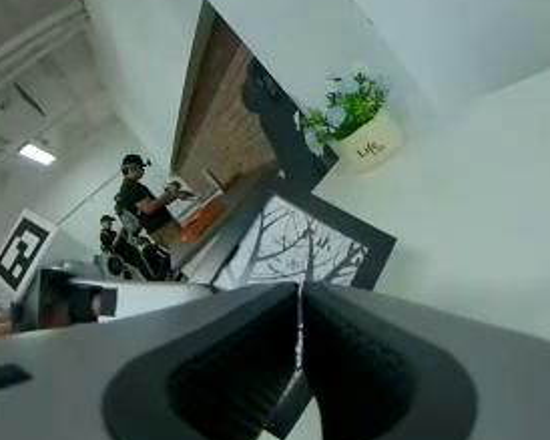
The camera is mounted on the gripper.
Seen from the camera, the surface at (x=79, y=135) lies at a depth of 4588 mm.
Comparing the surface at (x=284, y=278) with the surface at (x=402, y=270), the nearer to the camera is the surface at (x=284, y=278).
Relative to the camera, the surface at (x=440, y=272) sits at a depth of 253 mm.
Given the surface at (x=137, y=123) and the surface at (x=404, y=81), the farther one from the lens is the surface at (x=137, y=123).
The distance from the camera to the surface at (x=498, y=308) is 184 mm.
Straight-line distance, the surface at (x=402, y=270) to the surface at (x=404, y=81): 380 mm.
